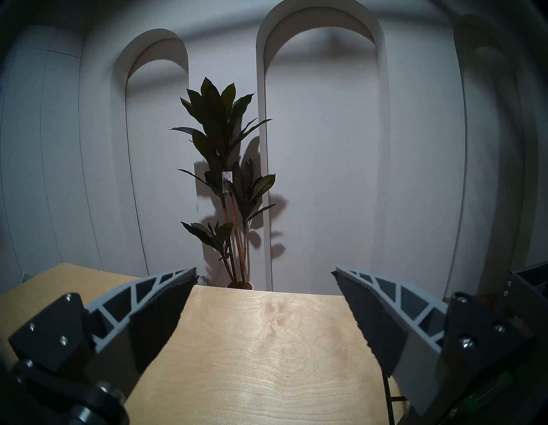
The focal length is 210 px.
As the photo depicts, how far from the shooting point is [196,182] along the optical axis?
58.29 inches

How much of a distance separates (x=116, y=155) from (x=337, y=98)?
1827 millimetres

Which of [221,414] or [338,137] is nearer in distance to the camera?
[221,414]

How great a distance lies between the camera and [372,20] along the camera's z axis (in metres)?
1.064

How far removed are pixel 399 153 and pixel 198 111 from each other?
45.89 inches

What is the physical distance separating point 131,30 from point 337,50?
1.648m

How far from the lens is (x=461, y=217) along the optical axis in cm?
132.4

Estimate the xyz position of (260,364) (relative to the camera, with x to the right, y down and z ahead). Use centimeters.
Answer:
(-1.7, 25.4, 32.1)

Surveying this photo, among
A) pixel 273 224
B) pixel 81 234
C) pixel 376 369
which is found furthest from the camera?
pixel 81 234

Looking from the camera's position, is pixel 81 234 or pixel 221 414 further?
pixel 81 234

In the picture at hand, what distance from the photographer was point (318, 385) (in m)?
0.277

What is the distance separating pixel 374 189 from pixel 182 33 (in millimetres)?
1765

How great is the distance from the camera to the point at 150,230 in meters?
1.899

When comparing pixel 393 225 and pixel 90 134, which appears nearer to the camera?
pixel 393 225

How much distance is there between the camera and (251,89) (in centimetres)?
127.1

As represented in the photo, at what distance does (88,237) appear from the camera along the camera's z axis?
1841 millimetres

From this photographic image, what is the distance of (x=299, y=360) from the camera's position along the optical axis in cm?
32.5

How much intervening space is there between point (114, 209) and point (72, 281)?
1400 mm

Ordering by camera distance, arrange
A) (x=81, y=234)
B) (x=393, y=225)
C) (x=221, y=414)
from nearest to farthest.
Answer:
(x=221, y=414) < (x=393, y=225) < (x=81, y=234)

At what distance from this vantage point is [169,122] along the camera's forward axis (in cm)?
162.0

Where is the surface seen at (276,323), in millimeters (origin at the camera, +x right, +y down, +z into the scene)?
(13, 231, 415)

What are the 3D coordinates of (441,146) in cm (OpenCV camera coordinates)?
(103.0, -39.2, 111.1)

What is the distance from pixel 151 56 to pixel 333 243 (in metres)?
2.183
